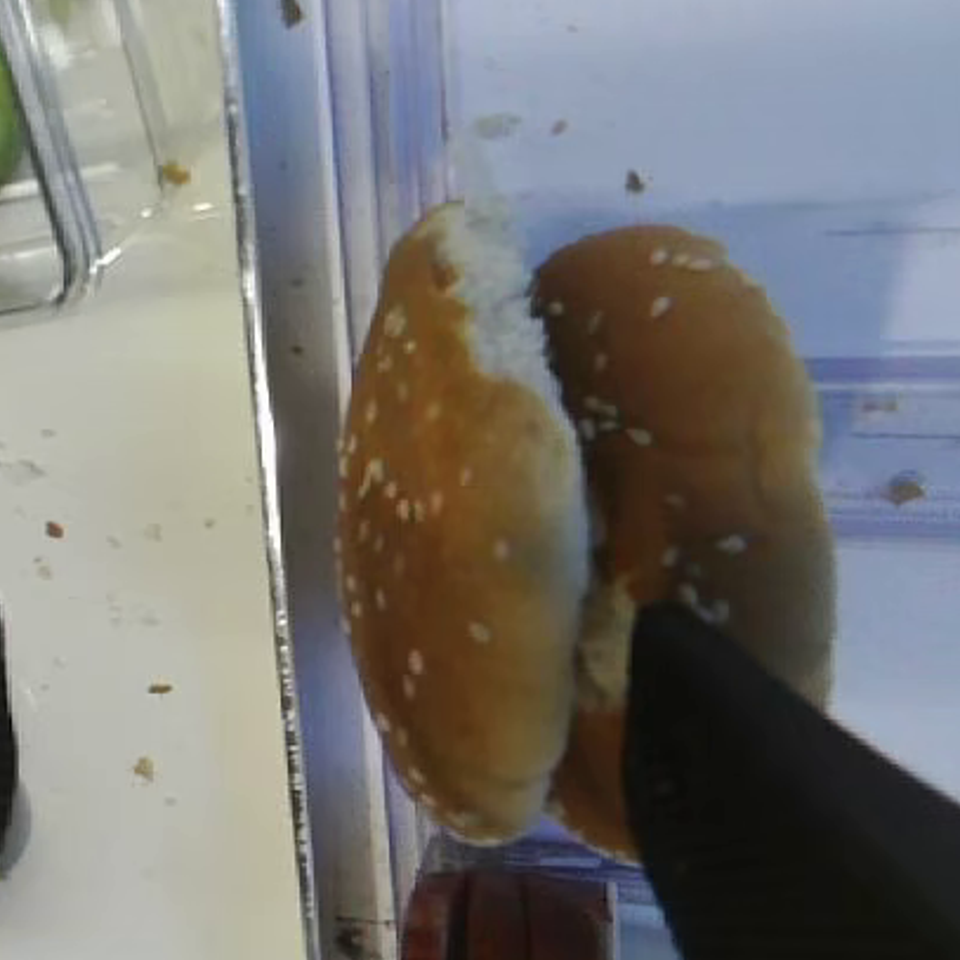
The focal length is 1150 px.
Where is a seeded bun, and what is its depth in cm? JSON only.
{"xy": [463, 553], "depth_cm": 12.7}
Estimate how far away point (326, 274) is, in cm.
21.7
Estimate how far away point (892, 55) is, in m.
0.183
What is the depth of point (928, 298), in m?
0.192
